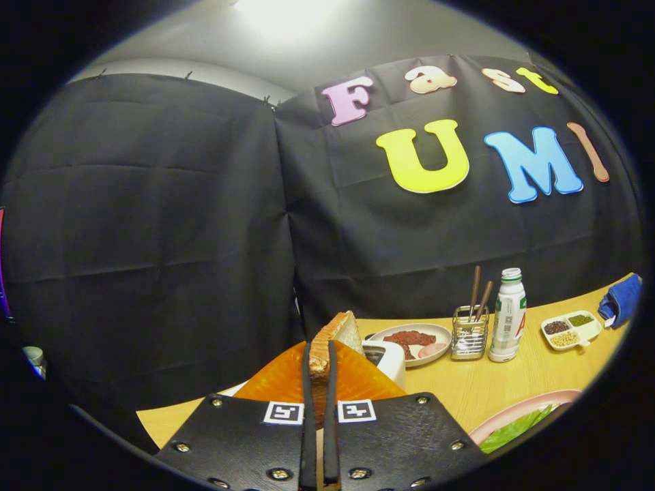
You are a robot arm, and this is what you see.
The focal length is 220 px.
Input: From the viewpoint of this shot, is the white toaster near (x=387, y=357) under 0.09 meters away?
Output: No.
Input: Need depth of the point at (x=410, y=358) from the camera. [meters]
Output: 0.370 meters.
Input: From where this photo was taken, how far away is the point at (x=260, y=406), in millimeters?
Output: 58 millimeters.
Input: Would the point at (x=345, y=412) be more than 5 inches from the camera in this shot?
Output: No.
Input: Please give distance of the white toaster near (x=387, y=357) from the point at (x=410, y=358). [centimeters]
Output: 26.5 centimeters.
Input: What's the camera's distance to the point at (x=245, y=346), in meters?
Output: 0.619 meters.
